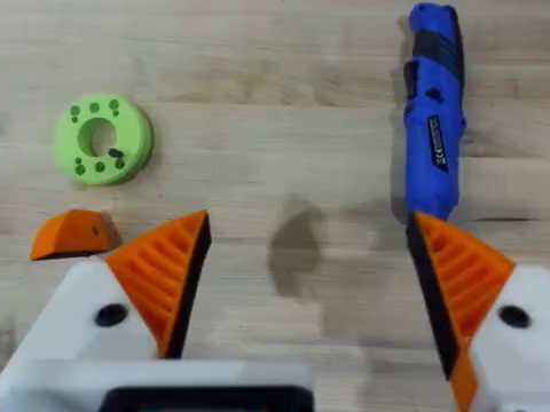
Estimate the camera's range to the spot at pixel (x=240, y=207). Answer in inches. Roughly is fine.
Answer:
about 16 in
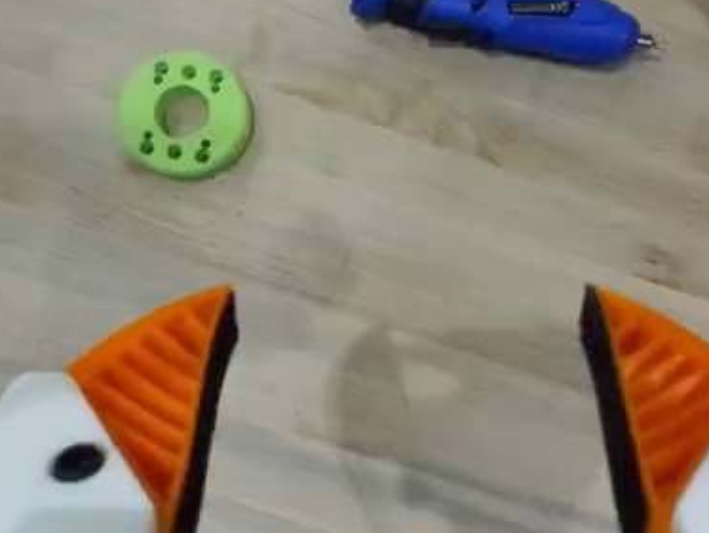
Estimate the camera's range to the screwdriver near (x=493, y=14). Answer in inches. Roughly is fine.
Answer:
about 19 in
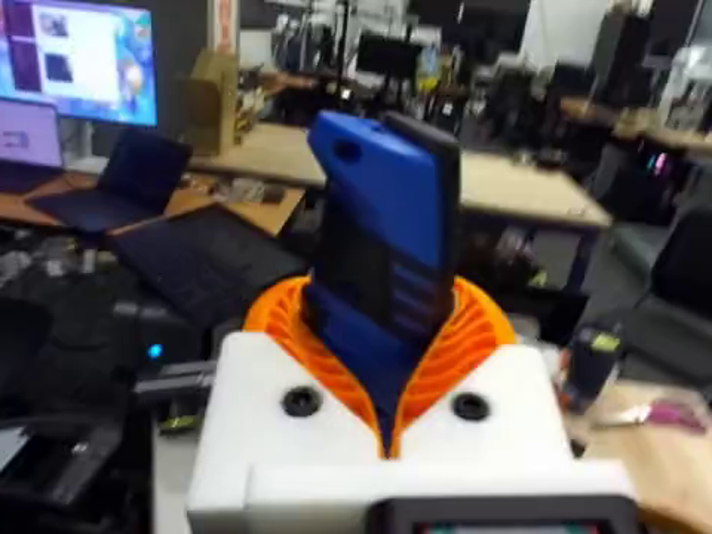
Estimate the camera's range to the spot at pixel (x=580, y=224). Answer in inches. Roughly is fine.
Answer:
about 86 in
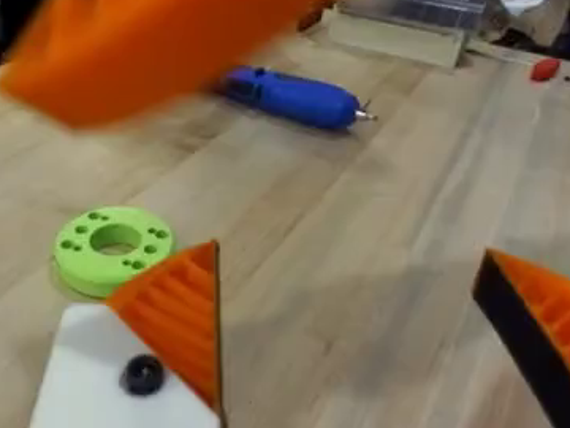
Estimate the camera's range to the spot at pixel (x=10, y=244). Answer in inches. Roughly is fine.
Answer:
about 17 in
